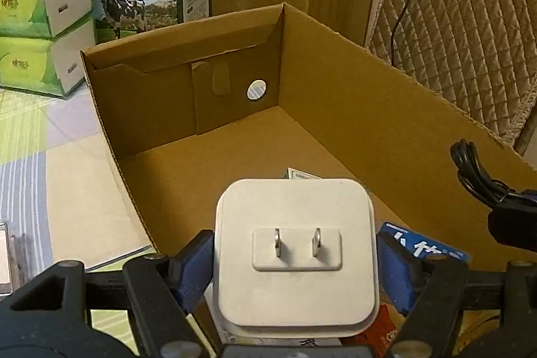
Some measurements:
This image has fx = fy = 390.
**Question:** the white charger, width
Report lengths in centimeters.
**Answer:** 5.5 cm

